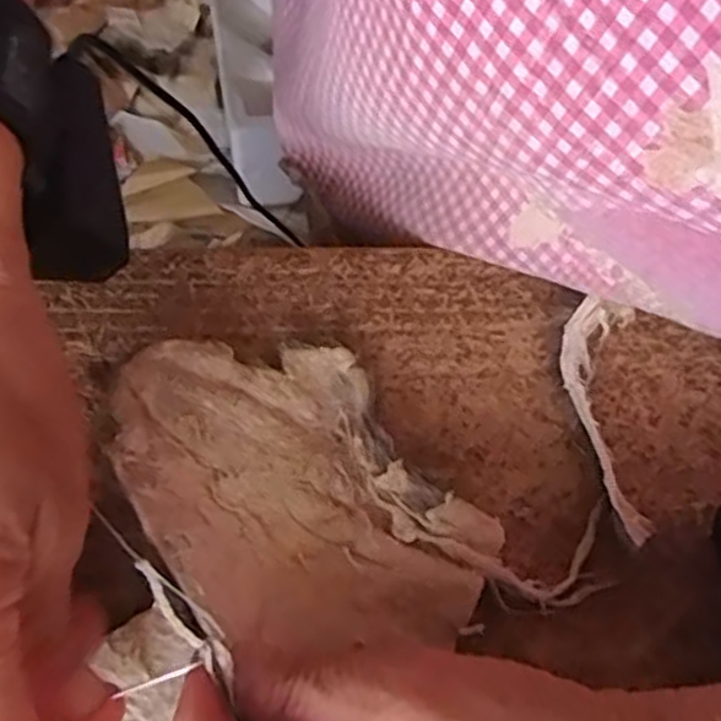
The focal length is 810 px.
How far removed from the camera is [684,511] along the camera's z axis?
0.246m

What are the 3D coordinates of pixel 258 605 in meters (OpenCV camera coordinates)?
(-0.028, 0.067, 0.226)

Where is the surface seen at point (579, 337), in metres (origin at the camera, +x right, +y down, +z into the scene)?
(0.071, -0.007, 0.263)

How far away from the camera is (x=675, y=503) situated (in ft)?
0.812

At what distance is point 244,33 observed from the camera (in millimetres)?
1310

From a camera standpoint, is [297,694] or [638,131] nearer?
[638,131]

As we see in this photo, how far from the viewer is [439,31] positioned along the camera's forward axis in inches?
6.77

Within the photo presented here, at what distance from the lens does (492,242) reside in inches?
10.80

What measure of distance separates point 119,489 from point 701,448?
0.176 meters

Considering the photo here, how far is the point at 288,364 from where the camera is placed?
0.263m

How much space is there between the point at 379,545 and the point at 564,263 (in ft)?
0.356

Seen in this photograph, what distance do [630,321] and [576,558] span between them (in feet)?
0.270

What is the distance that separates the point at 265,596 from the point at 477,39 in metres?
0.154

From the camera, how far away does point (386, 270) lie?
28.6cm

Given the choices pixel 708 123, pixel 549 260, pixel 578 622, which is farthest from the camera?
pixel 549 260

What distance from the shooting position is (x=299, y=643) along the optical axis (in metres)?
0.221

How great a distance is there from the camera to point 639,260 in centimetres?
21.5

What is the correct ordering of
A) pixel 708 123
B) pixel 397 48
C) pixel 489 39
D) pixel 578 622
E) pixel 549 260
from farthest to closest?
pixel 549 260, pixel 578 622, pixel 397 48, pixel 489 39, pixel 708 123

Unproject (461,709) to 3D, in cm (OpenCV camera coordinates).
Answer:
(2.1, 7.3, 17.2)

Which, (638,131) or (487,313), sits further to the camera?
(487,313)

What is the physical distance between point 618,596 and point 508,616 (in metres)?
0.033

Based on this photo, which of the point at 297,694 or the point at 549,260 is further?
the point at 549,260

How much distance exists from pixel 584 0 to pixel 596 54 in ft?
0.033
